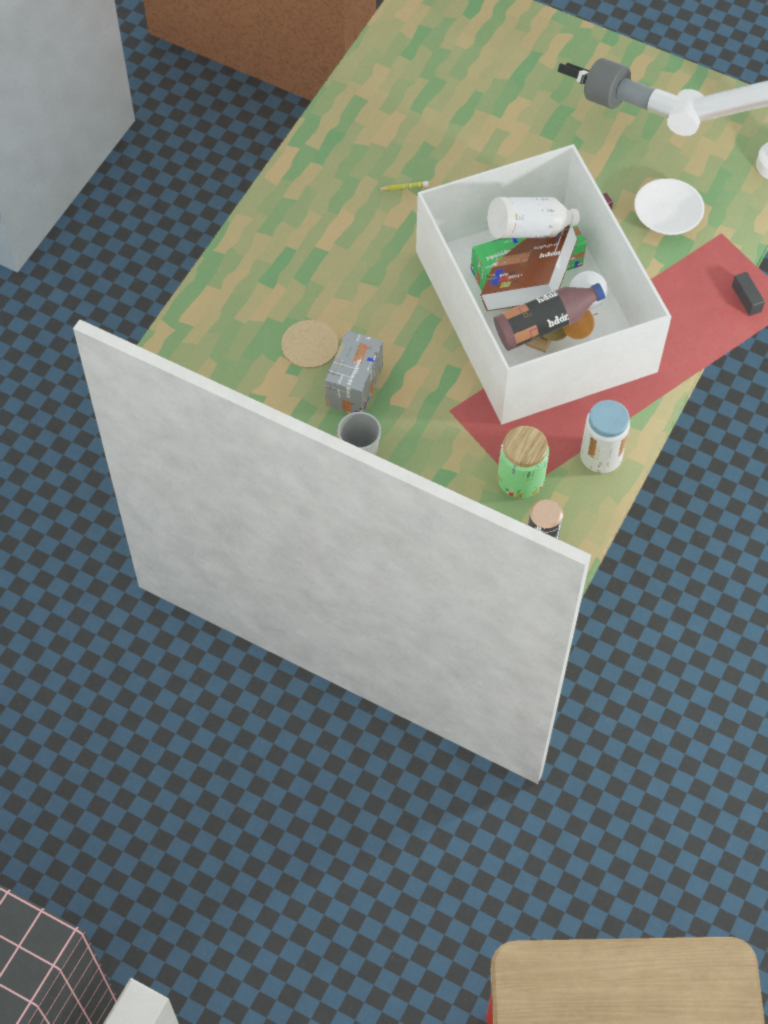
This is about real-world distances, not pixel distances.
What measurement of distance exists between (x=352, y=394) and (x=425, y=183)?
1.712 feet

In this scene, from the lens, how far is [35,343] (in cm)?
415.7

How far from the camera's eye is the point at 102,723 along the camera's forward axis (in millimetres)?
3712

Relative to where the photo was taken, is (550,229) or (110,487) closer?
(550,229)

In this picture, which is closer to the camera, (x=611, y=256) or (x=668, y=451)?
(x=611, y=256)

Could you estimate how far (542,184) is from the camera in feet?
10.935

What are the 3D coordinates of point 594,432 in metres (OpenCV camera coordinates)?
(0.350, -0.132, 3.048)

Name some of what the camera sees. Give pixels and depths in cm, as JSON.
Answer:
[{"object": "cup", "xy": [360, 431], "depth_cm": 312.9}, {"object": "jar", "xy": [523, 462], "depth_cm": 301.8}]

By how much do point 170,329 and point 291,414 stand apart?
0.284 m

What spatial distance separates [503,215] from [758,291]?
1.613 feet

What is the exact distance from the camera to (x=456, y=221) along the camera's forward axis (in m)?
3.329

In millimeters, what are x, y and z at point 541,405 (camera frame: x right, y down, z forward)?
(274, -185, 3186)

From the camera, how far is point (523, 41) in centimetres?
361.7

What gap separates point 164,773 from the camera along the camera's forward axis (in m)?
3.661

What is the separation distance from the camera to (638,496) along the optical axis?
397.1 cm

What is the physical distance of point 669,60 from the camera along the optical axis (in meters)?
3.594

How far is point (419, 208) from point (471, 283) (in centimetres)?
17.8

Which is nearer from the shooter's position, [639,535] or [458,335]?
[458,335]
